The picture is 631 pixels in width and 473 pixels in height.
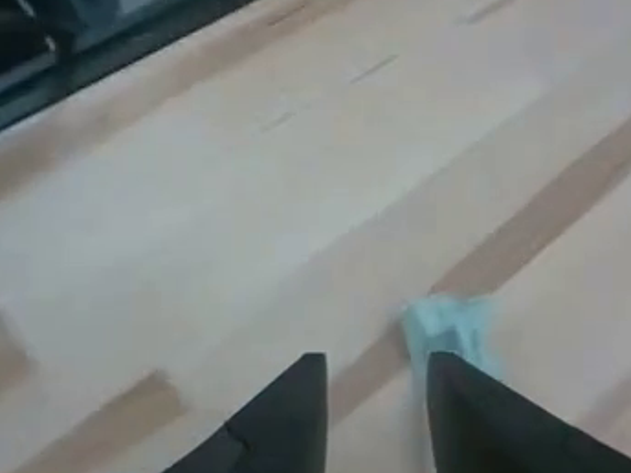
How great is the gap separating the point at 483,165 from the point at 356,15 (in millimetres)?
80

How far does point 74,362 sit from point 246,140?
9.0cm

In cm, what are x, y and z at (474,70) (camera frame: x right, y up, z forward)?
(6.0, 6.3, 22.9)

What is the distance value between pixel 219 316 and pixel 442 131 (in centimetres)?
10.4

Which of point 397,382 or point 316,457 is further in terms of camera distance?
point 397,382

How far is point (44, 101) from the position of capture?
20.3cm

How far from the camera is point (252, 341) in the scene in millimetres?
173

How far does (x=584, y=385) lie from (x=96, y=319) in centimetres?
14.6

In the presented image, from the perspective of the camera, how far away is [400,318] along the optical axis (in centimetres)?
18.1

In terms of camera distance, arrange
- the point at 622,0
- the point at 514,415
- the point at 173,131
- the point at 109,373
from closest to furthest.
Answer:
the point at 514,415 → the point at 109,373 → the point at 173,131 → the point at 622,0

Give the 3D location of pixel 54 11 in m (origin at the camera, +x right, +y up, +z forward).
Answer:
(-0.092, 0.079, 0.213)

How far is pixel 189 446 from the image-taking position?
0.158m

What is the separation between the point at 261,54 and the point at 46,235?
0.328 feet

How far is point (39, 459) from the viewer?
0.503ft

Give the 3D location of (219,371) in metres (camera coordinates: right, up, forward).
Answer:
(-0.027, -0.039, 0.168)

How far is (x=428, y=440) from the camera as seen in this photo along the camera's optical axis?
164 millimetres

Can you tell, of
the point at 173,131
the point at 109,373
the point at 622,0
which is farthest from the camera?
the point at 622,0

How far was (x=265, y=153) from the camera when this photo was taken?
20.4 cm

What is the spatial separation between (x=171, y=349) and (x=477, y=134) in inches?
5.10

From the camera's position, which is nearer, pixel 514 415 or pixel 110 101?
pixel 514 415

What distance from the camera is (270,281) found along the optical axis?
0.182 meters

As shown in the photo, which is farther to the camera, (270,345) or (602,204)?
(602,204)

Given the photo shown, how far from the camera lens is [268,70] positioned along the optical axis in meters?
0.220
